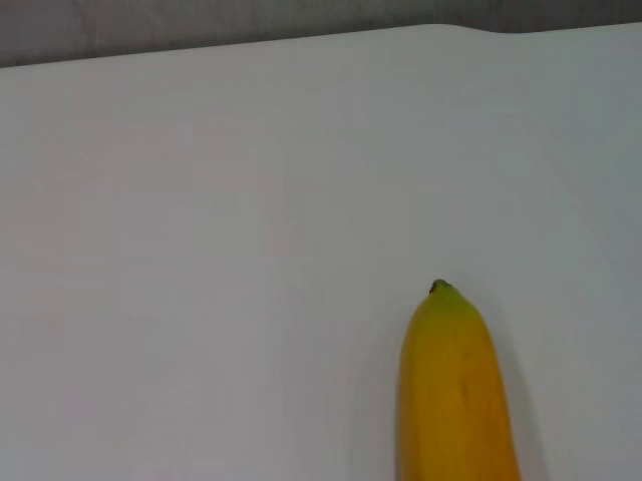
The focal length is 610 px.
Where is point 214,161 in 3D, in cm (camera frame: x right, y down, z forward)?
(-6.2, -5.0, 37.7)

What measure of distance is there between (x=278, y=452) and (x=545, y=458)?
114 millimetres

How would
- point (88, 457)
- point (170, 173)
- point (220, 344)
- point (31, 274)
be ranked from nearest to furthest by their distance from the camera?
point (88, 457) → point (220, 344) → point (31, 274) → point (170, 173)

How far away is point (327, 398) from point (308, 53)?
249 mm

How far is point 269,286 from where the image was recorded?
32.1 centimetres

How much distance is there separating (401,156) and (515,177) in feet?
0.217

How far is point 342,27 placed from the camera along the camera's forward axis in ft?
1.457

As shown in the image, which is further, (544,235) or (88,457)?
(544,235)

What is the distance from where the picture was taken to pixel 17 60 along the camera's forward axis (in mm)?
452

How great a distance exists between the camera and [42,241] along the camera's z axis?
0.347 meters

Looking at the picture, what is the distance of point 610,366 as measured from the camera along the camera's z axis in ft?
0.929

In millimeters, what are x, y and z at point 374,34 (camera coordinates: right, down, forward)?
(42, -147, 432)

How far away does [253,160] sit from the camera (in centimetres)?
37.5

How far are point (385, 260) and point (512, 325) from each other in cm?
7.1

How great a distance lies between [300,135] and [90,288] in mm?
154

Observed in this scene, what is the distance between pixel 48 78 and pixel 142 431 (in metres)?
0.272

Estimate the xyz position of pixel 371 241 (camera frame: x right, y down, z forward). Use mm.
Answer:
(31, -1, 335)

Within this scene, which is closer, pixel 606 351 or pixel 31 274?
pixel 606 351

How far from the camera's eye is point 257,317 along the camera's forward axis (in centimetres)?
31.1

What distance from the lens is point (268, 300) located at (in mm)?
316

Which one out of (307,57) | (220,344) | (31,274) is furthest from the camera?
(307,57)

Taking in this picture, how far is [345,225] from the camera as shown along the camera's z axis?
342 mm

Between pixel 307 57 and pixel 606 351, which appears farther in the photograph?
pixel 307 57
